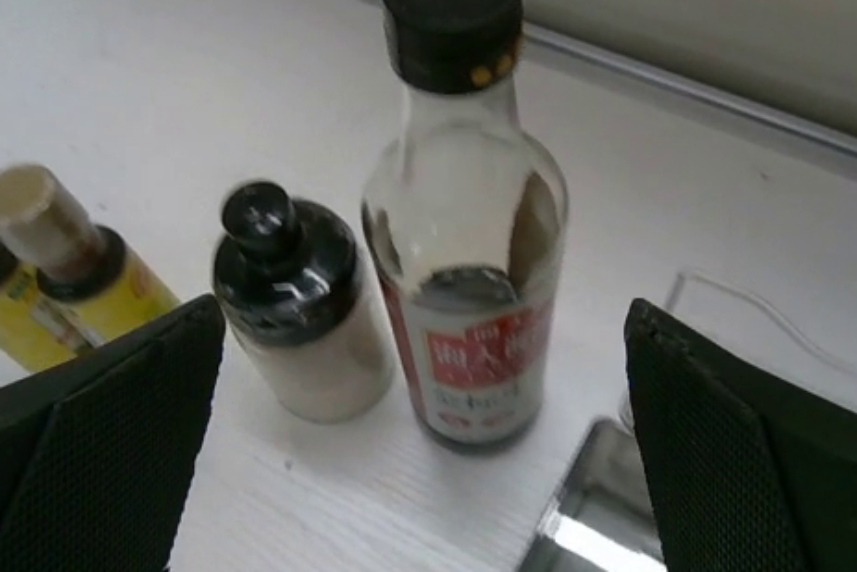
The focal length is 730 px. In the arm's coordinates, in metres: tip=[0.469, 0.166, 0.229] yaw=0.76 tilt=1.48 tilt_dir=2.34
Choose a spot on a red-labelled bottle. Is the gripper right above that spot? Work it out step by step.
Red-labelled bottle: pixel (465, 252)
Going straight down, the gripper lands at: (462, 538)
Offset right in the image ≈ 0.007 m
Offset up in the image ≈ 0.044 m
Image right, in the arm's axes = (cos(yaw), sin(yaw)) = (cos(0.76), sin(0.76)) = (0.725, 0.689)
Image up, in the arm's axes = (-sin(yaw), cos(yaw)) = (-0.689, 0.725)
Move = offset right × image right + offset up × image up = 0.007 × (0.725, 0.689) + 0.044 × (-0.689, 0.725) = (-0.025, 0.037) m
Target = tip + move = (0.469, 0.166) + (-0.025, 0.037) = (0.444, 0.203) m
Distance to move = √((-0.025)² + 0.037²) = 0.045 m
Lined up (within 0.02 m)? 0.045 ≥ 0.02, so no
